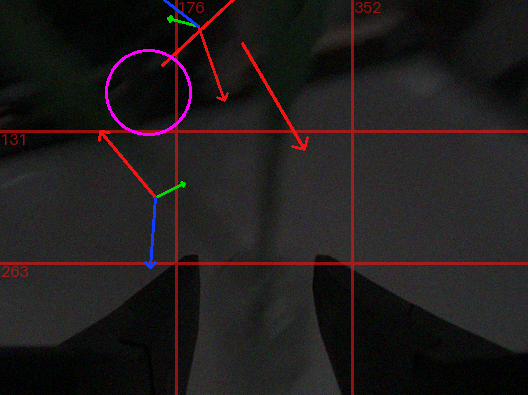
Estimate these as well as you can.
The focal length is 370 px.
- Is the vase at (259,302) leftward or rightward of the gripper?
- right
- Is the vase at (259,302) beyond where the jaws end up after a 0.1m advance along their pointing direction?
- yes
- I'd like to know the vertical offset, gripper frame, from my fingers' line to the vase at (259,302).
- down by 0.128m
